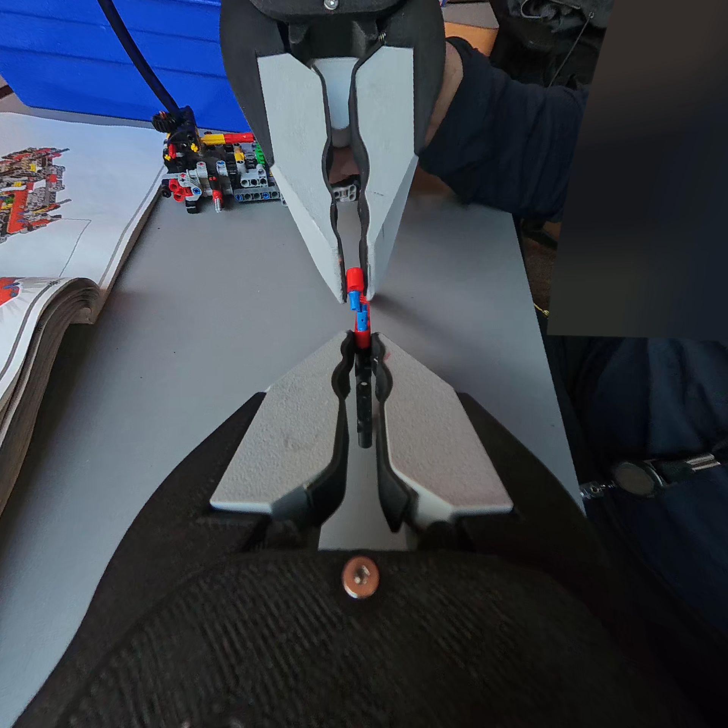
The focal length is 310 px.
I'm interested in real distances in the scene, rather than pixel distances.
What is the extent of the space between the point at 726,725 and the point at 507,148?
0.434m

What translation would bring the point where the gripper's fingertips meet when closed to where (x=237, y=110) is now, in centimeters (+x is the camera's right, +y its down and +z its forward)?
(-13.6, -26.0, 17.8)

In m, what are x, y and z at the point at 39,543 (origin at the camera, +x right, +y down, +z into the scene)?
(-0.146, 0.081, 0.137)

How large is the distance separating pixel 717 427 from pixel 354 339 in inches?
9.86

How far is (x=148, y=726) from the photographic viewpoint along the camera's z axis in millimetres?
37

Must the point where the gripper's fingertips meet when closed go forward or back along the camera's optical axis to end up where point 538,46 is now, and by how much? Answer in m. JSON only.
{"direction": "forward", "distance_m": 0.531}

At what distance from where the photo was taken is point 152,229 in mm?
254

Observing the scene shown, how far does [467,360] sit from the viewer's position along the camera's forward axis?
21.3 centimetres

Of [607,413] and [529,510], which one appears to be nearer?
[529,510]

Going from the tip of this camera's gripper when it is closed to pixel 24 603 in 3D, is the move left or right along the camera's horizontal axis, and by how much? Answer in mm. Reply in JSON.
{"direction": "left", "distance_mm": 140}

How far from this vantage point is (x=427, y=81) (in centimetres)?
12.8

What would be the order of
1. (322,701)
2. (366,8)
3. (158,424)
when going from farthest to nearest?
1. (158,424)
2. (366,8)
3. (322,701)

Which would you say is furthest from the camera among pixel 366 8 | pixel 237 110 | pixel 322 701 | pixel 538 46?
pixel 538 46

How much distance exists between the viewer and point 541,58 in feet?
2.451

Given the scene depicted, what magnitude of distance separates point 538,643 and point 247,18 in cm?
20.7

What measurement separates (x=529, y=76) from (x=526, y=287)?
0.882 m

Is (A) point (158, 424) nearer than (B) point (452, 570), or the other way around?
(B) point (452, 570)

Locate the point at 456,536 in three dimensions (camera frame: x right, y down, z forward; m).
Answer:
(0.019, 0.035, 0.061)

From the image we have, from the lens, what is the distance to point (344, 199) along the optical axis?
0.298 m

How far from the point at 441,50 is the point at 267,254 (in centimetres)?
17.1

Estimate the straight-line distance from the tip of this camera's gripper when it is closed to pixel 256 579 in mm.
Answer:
116

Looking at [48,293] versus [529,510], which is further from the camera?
[48,293]

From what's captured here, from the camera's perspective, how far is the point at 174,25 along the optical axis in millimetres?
274

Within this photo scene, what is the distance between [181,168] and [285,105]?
0.625 feet

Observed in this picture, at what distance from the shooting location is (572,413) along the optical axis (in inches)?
12.00

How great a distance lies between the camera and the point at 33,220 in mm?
238

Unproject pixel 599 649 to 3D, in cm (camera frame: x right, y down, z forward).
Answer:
(3.3, 4.0, 4.3)
